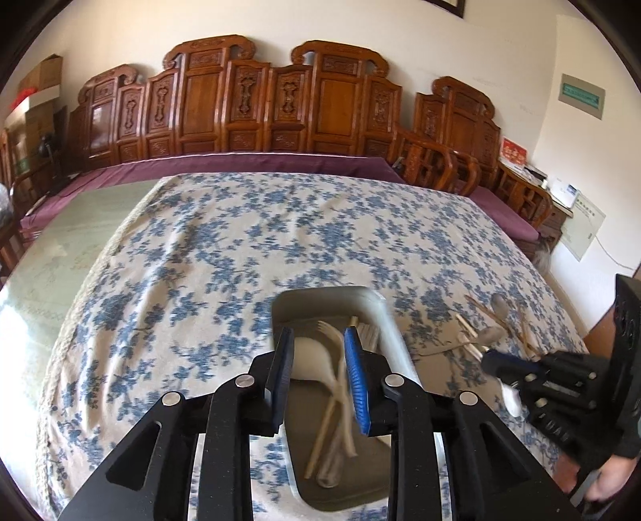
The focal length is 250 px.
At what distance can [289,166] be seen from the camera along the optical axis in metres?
0.96

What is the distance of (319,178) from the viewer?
618 mm

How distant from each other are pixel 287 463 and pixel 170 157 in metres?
1.36

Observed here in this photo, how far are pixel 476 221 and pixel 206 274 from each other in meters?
0.69

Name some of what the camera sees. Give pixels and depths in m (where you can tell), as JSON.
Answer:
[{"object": "white plastic spoon", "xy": [310, 354], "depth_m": 0.237}, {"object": "metal tray", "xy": [395, 341], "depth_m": 0.231}, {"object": "green-lettered sign", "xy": [583, 96]}, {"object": "white plastic fork", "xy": [328, 328], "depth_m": 0.279}, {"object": "red card", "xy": [515, 154], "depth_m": 1.214}, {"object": "blue-flowered tablecloth", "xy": [240, 256], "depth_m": 0.357}]

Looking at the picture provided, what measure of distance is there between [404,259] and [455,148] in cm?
129.9

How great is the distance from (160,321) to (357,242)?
332mm

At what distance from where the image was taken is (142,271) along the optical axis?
30.8 cm

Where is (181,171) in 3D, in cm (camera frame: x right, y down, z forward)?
(-59.4, -43.5, 87.3)

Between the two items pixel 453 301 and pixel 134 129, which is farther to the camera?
pixel 134 129

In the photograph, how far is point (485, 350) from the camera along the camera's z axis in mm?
282

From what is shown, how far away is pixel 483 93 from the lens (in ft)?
3.29

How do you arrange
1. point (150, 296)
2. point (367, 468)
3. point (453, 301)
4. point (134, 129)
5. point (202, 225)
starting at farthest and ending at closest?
1. point (134, 129)
2. point (202, 225)
3. point (453, 301)
4. point (150, 296)
5. point (367, 468)

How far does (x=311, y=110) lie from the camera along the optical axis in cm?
105.3

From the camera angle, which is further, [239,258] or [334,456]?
[239,258]

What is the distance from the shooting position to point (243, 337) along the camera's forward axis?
0.865 feet

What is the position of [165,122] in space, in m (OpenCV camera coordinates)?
(-0.826, -0.802, 0.944)

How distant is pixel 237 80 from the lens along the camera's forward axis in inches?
35.91
